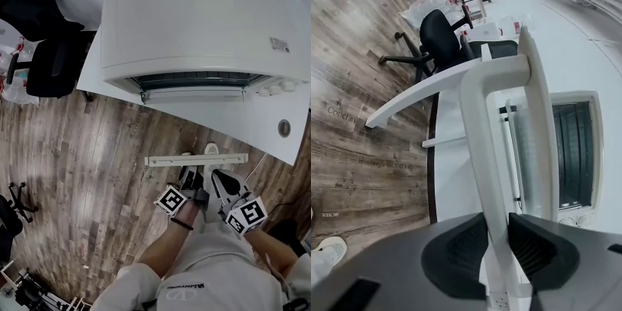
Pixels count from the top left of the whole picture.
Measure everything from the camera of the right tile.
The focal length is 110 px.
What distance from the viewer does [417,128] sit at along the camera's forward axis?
98.6 centimetres

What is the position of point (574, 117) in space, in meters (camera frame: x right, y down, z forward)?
(0.317, -0.119, 0.241)

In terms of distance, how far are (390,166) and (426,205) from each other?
425 millimetres

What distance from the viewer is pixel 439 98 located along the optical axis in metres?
1.160

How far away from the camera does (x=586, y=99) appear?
0.167 meters

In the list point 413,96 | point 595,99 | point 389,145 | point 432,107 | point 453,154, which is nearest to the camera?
point 595,99

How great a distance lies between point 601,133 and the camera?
0.513 feet

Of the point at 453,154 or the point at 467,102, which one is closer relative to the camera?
the point at 467,102

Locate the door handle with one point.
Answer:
(481, 131)

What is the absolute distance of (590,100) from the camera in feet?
0.531

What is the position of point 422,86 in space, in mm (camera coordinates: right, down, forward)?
(-176, -256, 399)

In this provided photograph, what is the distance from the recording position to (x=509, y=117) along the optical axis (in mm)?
256

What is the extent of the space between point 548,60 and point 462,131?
44.97 inches

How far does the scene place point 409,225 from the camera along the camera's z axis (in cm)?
75.1

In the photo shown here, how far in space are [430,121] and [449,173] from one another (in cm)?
57.5

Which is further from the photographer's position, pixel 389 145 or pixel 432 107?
pixel 432 107

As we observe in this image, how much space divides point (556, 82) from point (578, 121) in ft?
2.743

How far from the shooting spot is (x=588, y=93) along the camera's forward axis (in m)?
0.159
